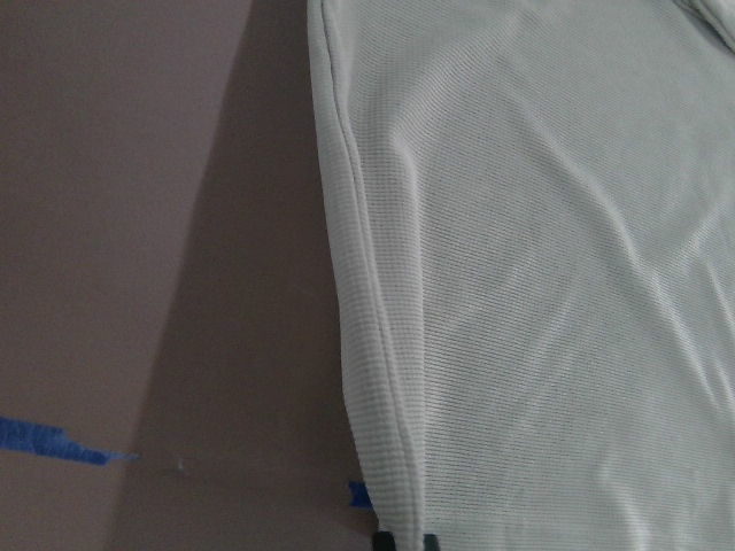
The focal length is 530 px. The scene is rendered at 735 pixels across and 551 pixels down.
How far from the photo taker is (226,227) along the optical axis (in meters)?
0.216

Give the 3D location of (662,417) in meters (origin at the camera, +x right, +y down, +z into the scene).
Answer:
(0.179, 0.084, 0.324)

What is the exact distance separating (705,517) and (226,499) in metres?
0.306

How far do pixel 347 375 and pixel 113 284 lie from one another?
0.311 ft

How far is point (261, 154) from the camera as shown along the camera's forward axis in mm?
224

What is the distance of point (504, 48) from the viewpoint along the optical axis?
281 mm

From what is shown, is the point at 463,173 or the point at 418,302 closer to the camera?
the point at 418,302

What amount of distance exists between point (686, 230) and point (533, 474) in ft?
0.620

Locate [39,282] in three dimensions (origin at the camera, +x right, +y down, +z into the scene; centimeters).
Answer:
(-11.5, 0.2, 18.7)

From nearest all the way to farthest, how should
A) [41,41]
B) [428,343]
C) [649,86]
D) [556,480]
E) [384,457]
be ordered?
[384,457]
[41,41]
[428,343]
[556,480]
[649,86]

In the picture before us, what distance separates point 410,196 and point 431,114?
4.7 cm

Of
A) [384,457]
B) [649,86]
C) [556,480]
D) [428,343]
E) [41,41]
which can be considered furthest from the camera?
[649,86]

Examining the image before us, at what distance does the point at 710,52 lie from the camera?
0.366 m

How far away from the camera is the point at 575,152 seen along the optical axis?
30.2cm

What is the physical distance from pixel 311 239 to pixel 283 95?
6.3 cm

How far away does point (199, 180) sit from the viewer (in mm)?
212

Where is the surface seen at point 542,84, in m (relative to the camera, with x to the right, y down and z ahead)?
(0.096, -0.107, 0.293)

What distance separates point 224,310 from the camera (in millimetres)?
214

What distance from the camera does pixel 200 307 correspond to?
8.26 inches

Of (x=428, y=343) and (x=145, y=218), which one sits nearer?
(x=145, y=218)

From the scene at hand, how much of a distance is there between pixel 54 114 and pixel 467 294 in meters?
0.191

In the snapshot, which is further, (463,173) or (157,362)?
(463,173)

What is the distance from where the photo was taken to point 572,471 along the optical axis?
290 mm
